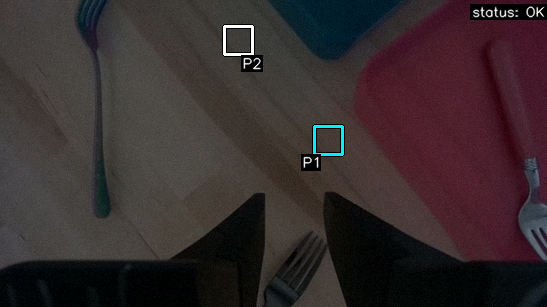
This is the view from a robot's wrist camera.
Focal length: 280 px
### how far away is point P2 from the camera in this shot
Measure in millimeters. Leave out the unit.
235

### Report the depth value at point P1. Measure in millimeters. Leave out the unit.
229

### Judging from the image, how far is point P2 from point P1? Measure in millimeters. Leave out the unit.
114

